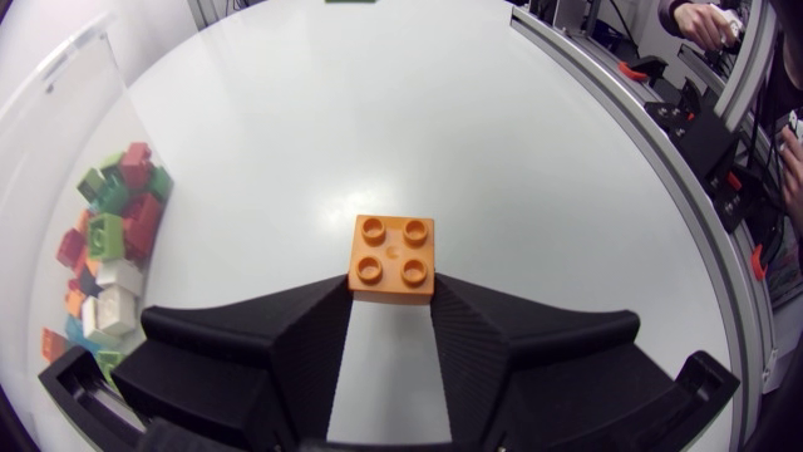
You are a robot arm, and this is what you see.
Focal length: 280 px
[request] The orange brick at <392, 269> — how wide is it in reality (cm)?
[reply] 3.0 cm.
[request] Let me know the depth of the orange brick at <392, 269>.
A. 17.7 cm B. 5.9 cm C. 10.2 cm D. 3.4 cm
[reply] C
